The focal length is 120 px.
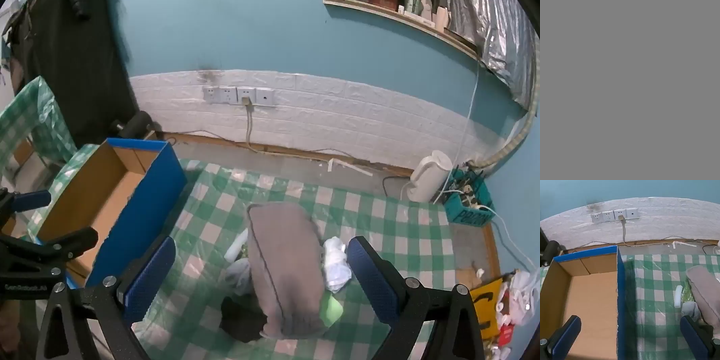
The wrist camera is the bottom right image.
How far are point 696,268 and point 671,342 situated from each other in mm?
209

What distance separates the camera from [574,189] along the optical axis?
23.95 inches

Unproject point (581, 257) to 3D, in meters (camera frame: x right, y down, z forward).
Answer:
(-0.145, -0.040, 0.339)

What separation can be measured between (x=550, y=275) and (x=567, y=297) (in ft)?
0.327

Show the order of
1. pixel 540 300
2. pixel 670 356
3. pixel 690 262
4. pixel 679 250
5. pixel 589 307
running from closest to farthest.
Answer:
pixel 670 356
pixel 540 300
pixel 589 307
pixel 690 262
pixel 679 250

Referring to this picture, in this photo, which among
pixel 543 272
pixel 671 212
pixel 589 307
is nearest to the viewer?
pixel 589 307

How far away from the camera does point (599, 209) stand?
75.3cm

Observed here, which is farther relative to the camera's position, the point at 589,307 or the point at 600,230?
the point at 600,230

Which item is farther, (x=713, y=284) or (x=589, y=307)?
(x=589, y=307)

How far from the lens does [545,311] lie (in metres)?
0.261

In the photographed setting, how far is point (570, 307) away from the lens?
1.126ft

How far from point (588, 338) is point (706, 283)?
359 mm

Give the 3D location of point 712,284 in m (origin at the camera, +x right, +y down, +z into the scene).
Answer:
(0.223, 0.033, 0.271)

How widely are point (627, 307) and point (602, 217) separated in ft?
2.361

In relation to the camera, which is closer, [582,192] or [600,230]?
[582,192]

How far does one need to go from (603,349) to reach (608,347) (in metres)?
0.017

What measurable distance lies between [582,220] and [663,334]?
0.887 m

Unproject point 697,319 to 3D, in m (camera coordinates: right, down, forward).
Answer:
(0.177, 0.126, 0.261)

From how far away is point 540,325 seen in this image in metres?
0.230

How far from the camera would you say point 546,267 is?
46.0 centimetres

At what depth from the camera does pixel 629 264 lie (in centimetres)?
40.0

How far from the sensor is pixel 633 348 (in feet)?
0.805

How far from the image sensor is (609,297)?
1.155 feet
